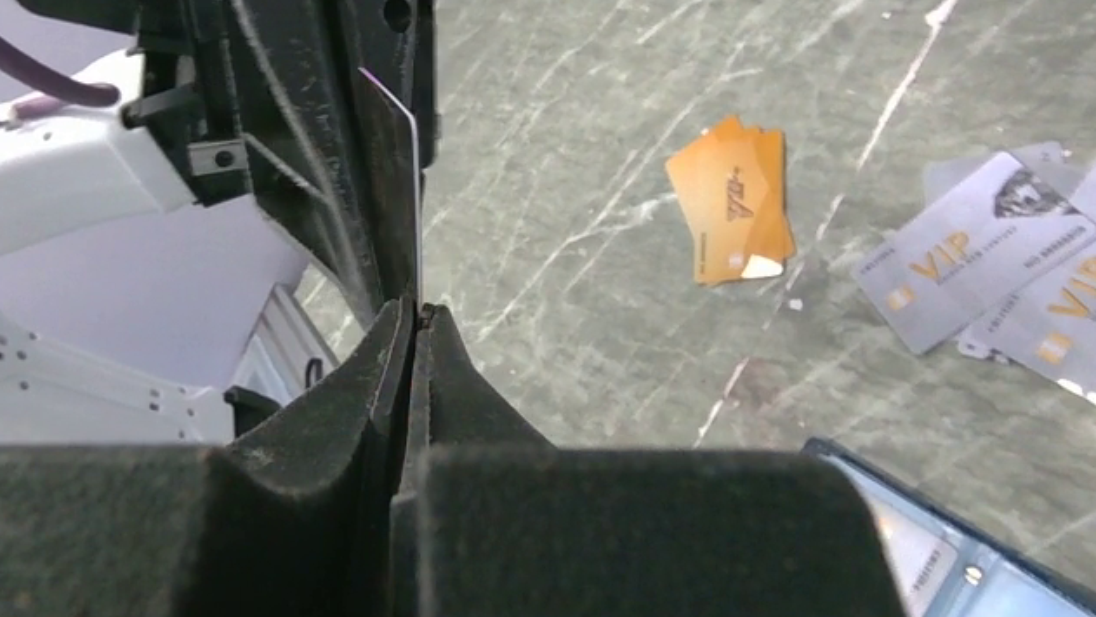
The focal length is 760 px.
How far should the jaws open to grab the silvery VIP card at (x=999, y=230)?
Answer: about 5.1 cm
From the card holder at (x=999, y=600), how far is the silvery VIP card at (x=999, y=230)?
Answer: about 15.0 cm
How far is the silvery VIP card at (x=999, y=230) from where the picture was taken?
Answer: about 32.7 cm
From the camera, how far is the card holder at (x=999, y=600)?
Answer: about 28.4 cm
